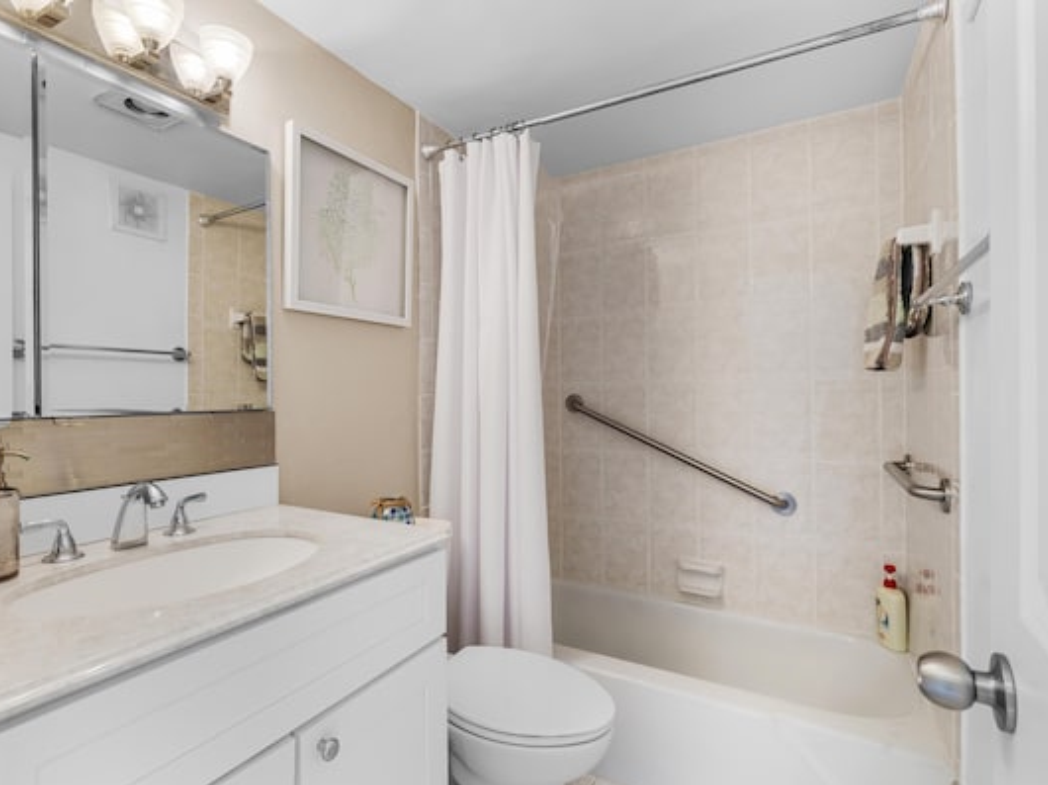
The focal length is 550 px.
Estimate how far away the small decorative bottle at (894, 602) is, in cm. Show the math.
Opposite edges: (891, 563), (891, 650)
Physical size: about 29.3 cm
Size in pixels = 650 - 563 = 87 px
Distance from the camera = focal length * physical size / size in pixels = 550 * 29.3 / 87 = 185.2 cm
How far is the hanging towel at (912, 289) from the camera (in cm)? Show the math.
Opposite edges: (916, 243), (916, 336)
Physical size: about 24.6 cm
Size in pixels = 336 - 243 = 93 px
Distance from the camera = focal length * physical size / size in pixels = 550 * 24.6 / 93 = 145.5 cm
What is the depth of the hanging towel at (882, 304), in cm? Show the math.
Opposite edges: (886, 241), (886, 371)
Physical size: about 36.6 cm
Size in pixels = 371 - 241 = 130 px
Distance from the camera = focal length * physical size / size in pixels = 550 * 36.6 / 130 = 154.8 cm
